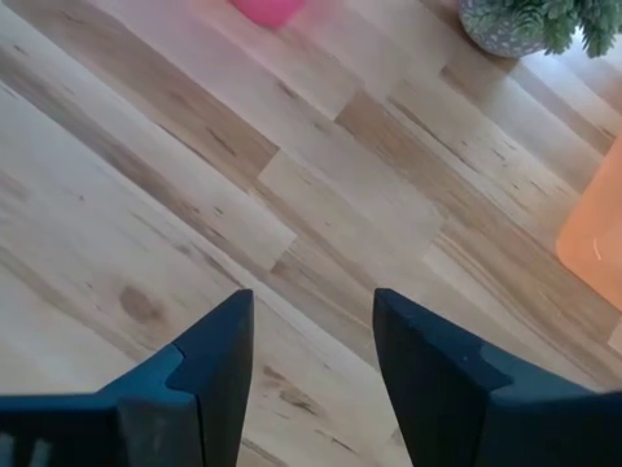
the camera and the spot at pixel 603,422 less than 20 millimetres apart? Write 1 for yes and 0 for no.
0
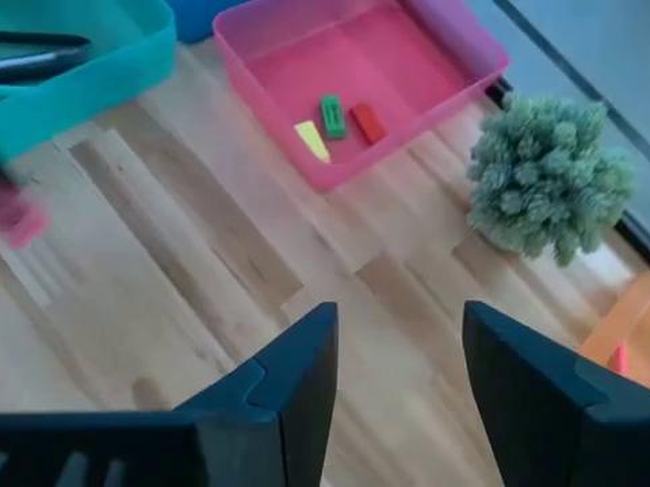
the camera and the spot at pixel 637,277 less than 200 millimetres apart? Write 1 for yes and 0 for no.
0
